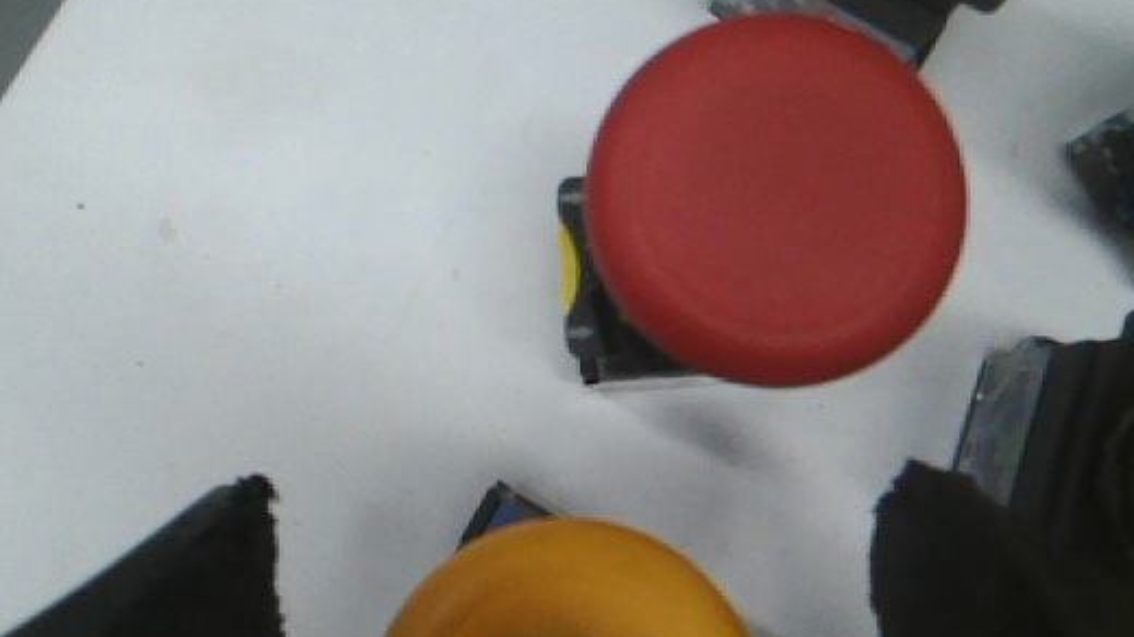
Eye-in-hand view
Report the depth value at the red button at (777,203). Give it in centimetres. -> I'd say 10.4 centimetres.
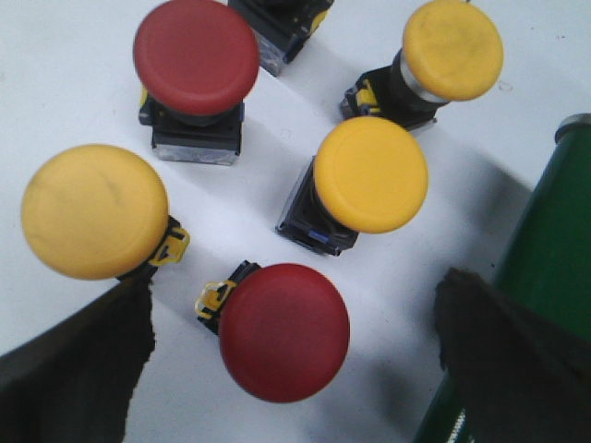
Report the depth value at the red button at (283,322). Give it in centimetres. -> I'd say 12.8 centimetres.
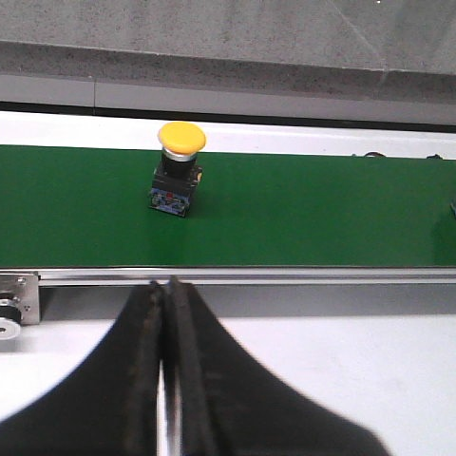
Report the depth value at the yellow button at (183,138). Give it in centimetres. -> I'd say 35.1 centimetres.
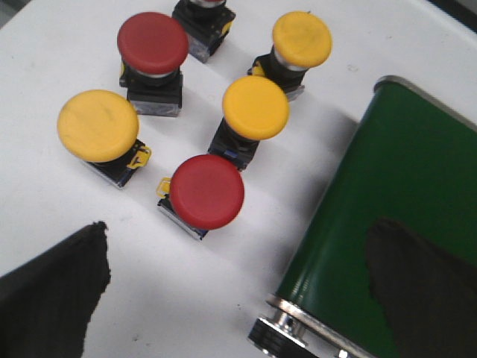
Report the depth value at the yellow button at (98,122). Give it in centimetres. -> I'd say 18.2 centimetres.
